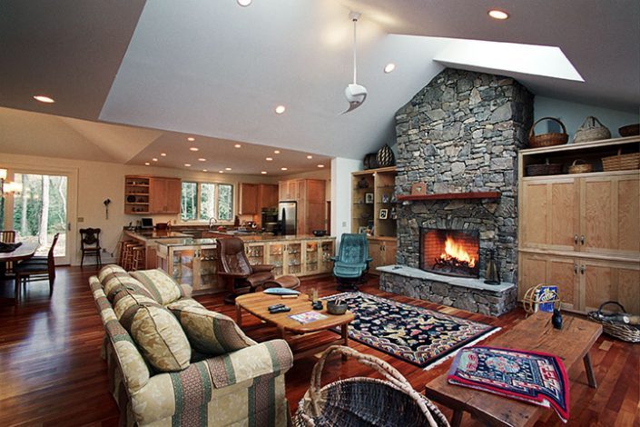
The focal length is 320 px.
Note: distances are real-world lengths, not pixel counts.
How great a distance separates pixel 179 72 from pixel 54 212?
665 centimetres

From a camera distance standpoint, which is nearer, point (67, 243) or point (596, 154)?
point (596, 154)

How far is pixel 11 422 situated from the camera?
6.89 ft

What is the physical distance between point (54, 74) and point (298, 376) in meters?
3.52

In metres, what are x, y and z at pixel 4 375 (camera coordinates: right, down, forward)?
(-2.68, 1.38, 2.70)

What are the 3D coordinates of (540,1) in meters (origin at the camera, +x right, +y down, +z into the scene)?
(1.44, -1.39, 2.07)

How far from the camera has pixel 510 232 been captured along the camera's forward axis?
186 inches

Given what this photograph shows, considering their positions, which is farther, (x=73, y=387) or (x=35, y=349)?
(x=35, y=349)

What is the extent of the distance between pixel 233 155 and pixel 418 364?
579cm

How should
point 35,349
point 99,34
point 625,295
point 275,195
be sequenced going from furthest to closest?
point 275,195
point 625,295
point 35,349
point 99,34

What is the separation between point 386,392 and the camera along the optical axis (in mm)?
1691

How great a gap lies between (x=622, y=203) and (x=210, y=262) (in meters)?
6.01

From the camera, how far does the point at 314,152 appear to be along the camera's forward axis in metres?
6.63

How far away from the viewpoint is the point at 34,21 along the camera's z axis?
2070mm

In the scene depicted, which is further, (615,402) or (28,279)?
(28,279)

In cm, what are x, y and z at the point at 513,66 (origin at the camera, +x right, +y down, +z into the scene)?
(259, -196, 424)

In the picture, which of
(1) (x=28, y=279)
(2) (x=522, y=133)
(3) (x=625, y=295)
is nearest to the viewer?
(3) (x=625, y=295)

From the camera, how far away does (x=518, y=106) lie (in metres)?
4.75

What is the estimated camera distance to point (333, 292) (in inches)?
222

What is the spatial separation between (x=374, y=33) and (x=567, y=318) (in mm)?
3842

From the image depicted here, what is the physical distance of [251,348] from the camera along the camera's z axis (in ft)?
6.14

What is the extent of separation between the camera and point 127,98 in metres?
4.00

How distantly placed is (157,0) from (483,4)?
286 centimetres
